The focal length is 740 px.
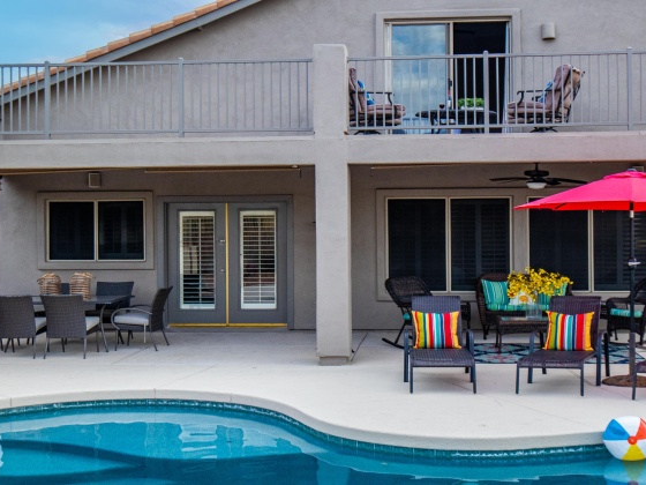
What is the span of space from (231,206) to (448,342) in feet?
18.6

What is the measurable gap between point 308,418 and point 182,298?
662cm

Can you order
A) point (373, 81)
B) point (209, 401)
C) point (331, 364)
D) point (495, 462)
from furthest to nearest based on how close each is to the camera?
1. point (373, 81)
2. point (331, 364)
3. point (209, 401)
4. point (495, 462)

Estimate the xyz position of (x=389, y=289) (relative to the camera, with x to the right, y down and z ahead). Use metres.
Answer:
(1.00, 0.70, 11.15)

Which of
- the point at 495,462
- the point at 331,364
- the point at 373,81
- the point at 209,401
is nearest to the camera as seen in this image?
the point at 495,462

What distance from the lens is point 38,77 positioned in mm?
12400

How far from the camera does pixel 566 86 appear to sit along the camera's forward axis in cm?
1004

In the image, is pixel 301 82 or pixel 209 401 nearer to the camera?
pixel 209 401

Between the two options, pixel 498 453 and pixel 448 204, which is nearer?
pixel 498 453

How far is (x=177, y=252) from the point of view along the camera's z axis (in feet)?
42.9

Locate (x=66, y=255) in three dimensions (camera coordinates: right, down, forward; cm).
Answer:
(-443, 23, 1328)

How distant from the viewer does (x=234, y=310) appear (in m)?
13.0

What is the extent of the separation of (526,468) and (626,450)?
827 millimetres

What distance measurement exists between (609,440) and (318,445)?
2.48 meters

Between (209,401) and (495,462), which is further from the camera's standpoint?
(209,401)

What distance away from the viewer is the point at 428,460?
6.08 m

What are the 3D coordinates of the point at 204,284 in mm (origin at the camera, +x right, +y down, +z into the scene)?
(-2025, 725, 13025)

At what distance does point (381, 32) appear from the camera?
1237cm

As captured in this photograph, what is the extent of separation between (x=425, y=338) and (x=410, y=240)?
13.9 feet

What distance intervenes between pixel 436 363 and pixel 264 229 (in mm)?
5904

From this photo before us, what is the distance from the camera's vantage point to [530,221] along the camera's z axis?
1237 cm

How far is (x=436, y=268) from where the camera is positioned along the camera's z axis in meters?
12.5

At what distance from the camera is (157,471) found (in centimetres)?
618
